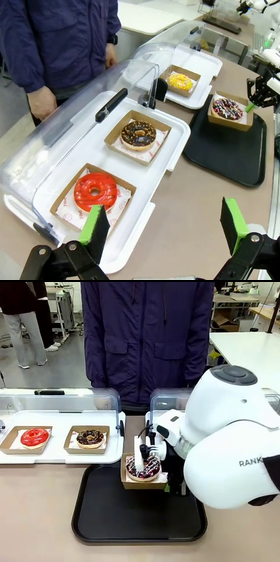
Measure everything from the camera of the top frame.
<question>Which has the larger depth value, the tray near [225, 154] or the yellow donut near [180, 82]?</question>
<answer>yellow donut</answer>
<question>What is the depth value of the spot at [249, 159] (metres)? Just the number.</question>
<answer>0.579</answer>
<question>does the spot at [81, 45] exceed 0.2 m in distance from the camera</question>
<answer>Yep.</answer>
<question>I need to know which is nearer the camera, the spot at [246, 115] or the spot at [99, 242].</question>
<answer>spot at [99, 242]</answer>
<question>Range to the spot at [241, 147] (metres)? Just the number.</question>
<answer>0.604</answer>
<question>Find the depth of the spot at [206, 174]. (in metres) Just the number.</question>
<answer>0.526</answer>
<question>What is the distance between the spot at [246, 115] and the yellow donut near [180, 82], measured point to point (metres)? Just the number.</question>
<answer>0.262</answer>
